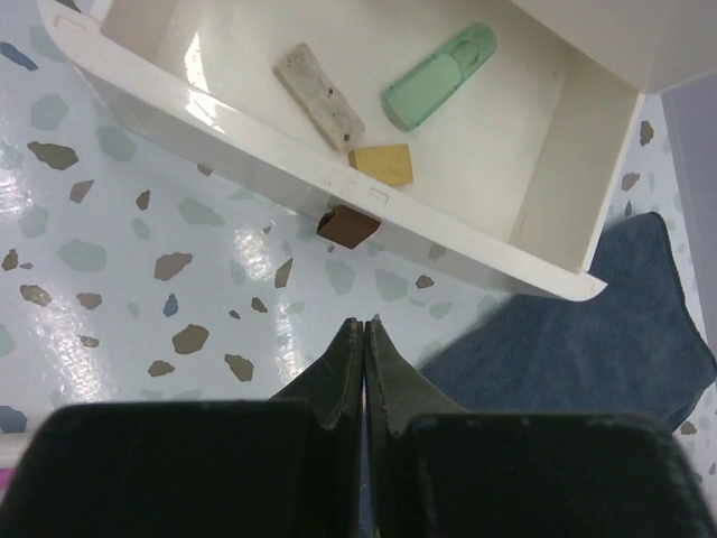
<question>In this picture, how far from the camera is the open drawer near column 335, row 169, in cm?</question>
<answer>18.1</answer>
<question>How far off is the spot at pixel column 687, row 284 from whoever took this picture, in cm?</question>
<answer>36.1</answer>
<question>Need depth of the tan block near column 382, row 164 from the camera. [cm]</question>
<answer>25.4</answer>
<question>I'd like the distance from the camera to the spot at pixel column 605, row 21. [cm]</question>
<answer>19.6</answer>
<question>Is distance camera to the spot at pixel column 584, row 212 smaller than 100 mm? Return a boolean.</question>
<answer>false</answer>
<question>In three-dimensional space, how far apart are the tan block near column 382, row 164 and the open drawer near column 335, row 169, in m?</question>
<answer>0.079</answer>
